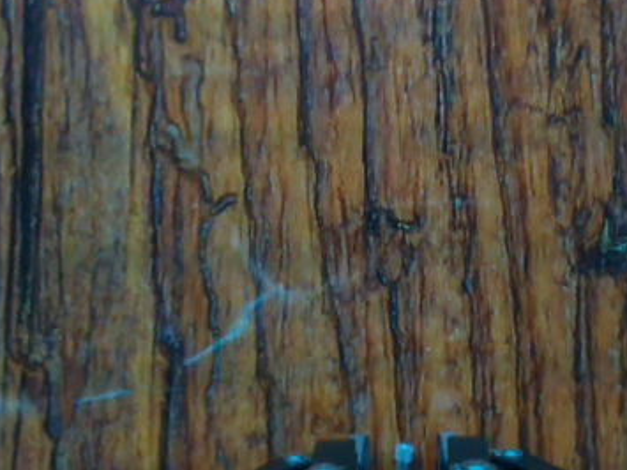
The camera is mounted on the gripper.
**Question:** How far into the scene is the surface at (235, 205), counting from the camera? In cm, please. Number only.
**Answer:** 27.9

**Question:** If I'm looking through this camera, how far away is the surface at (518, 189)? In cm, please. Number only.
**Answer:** 26.8

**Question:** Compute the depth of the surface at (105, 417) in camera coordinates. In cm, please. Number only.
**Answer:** 28.3

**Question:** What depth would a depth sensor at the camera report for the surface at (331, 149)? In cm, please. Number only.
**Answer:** 27.5

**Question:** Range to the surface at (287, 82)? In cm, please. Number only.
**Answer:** 27.7

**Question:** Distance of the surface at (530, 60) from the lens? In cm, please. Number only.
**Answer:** 26.8

